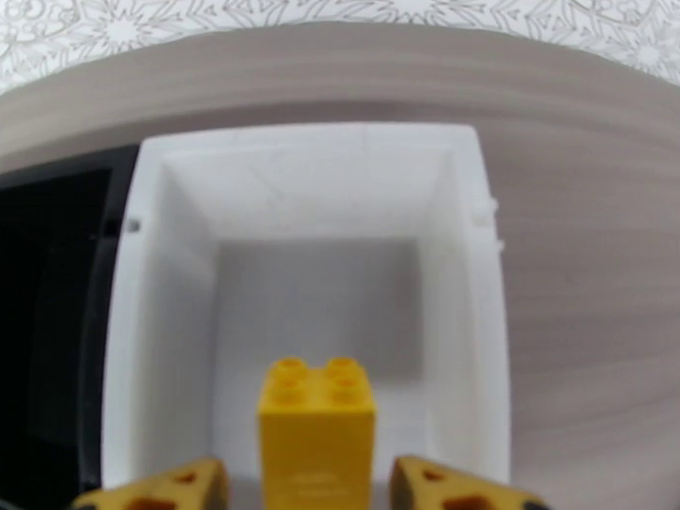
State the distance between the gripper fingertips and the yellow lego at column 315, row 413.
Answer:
around 19mm
